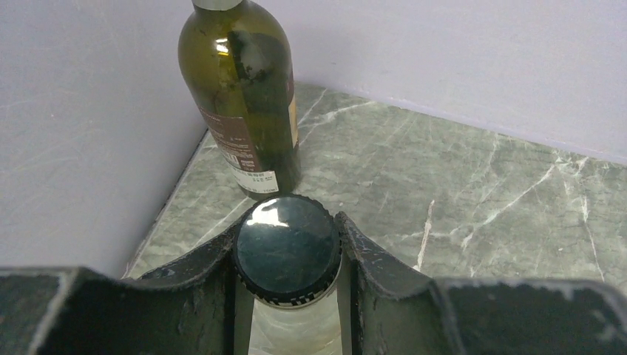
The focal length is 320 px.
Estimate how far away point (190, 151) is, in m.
0.406
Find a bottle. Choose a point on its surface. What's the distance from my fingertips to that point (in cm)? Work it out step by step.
Where the fingertips would meet: pixel (299, 217), depth: about 14.9 cm
Bottle: pixel (234, 46), depth: about 18.5 cm
Forward = object depth - fingertip depth = 18.5 - 14.9 = 3.6 cm
Right of the fingertips: about -4.0 cm
Down from the fingertips: about -9.5 cm
Total distance = sqrt(forward^2 + right^2 + down^2) = sqrt(3.6^2 + (-4.0)^2 + (-9.5)^2) = 10.9 cm
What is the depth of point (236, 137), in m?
0.238
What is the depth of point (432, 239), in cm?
33.8
